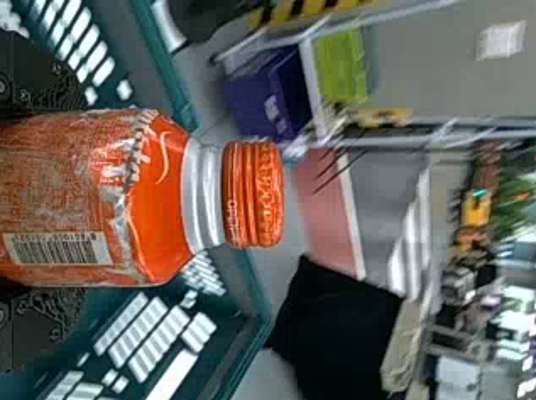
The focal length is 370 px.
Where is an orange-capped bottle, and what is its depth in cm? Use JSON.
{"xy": [71, 198], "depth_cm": 11.7}
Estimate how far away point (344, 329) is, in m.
2.494
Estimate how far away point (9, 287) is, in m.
0.137
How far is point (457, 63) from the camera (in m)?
1.645
